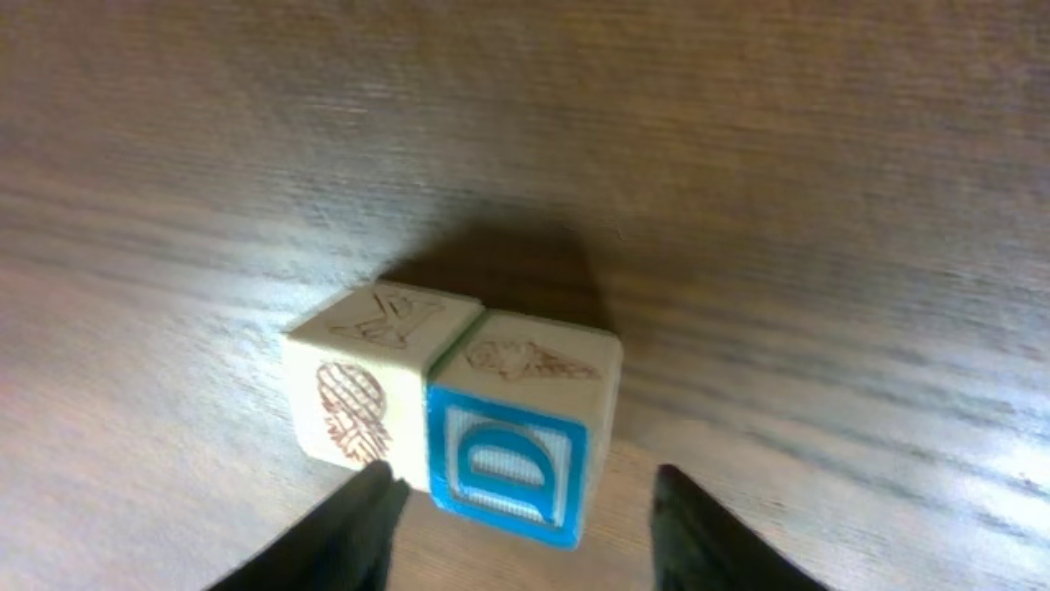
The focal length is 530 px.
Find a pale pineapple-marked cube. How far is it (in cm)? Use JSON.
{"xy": [363, 352], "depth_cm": 9.6}
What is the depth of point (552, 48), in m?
0.092
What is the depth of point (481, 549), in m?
0.152
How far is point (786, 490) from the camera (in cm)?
11.1
